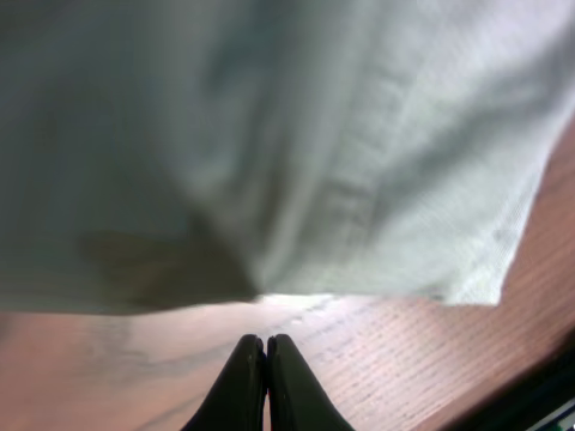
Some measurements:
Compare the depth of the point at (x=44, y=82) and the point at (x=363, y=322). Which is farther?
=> the point at (x=363, y=322)
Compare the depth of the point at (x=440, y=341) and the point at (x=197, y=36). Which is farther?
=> the point at (x=440, y=341)
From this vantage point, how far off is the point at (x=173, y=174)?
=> 10.6 cm
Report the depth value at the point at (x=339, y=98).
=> 11.3 cm
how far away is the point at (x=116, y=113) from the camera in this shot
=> 9.6 cm
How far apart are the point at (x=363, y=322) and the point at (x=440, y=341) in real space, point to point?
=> 4.8 cm
